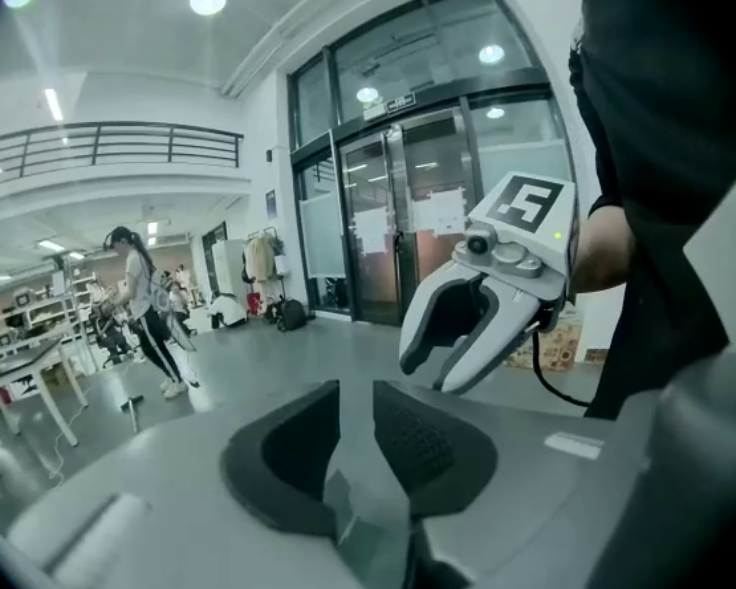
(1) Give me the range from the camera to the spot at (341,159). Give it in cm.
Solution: 226.6
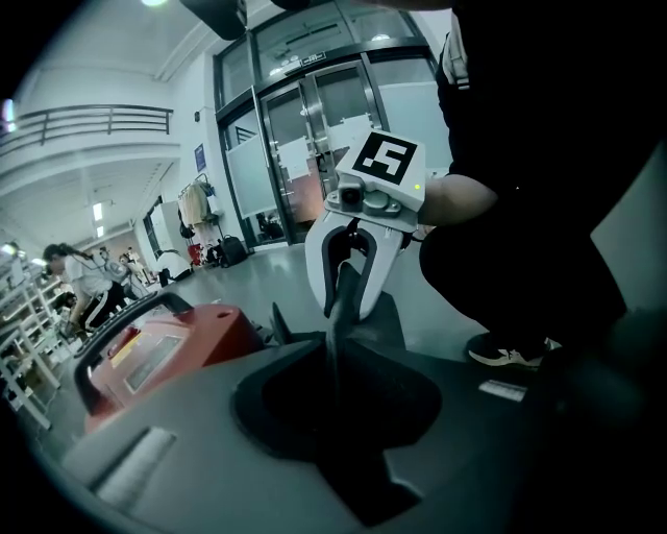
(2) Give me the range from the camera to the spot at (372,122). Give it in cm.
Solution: 145.9
